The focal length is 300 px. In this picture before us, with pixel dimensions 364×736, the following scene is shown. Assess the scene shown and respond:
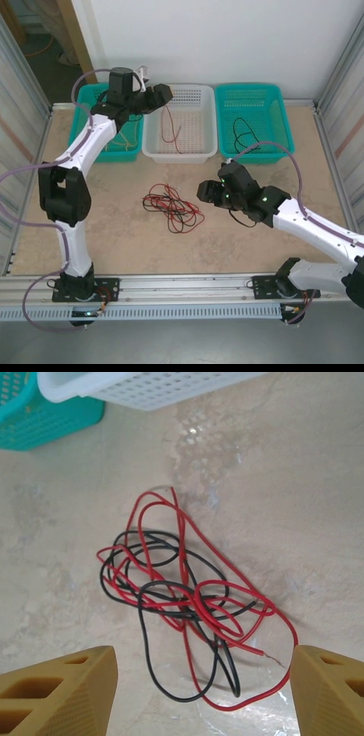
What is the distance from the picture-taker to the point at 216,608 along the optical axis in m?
0.248

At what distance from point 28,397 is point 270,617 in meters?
0.298

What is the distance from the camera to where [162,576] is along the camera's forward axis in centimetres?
30.2

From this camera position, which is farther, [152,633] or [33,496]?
[33,496]

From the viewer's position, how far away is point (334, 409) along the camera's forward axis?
222 mm

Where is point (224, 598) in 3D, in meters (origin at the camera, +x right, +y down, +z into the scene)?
(0.037, 0.038, 0.255)

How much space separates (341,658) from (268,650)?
0.542ft

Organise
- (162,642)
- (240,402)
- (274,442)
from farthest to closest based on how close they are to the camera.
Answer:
(162,642)
(240,402)
(274,442)

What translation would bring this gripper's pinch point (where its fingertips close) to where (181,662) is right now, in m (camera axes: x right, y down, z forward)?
(-0.007, 0.069, 0.189)

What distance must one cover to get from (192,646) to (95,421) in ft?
0.987

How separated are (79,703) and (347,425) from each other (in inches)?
9.66

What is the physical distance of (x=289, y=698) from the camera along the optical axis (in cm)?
22.2

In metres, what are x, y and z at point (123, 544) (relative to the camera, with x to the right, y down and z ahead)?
(-0.065, -0.011, 0.339)

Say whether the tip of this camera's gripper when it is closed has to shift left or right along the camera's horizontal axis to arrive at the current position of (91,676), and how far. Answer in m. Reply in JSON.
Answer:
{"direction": "left", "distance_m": 0.030}

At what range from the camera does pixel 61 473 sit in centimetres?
43.2

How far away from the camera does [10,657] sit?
18.32 inches

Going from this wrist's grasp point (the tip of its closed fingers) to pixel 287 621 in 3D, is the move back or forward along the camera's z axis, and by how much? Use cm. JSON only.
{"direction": "forward", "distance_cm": 13.2}

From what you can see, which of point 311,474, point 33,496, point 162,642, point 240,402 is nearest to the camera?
point 311,474

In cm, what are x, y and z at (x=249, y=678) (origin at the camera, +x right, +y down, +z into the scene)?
(5.5, 10.2, 24.3)

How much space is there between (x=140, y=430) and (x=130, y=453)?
0.028 m

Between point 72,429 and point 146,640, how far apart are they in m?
0.293

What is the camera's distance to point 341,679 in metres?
0.068

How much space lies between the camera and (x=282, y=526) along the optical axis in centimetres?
23.8

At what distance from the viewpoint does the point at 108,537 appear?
14.19 inches

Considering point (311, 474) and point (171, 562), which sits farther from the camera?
point (171, 562)

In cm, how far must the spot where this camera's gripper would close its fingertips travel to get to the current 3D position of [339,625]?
15.6

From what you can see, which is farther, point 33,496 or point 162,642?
point 33,496
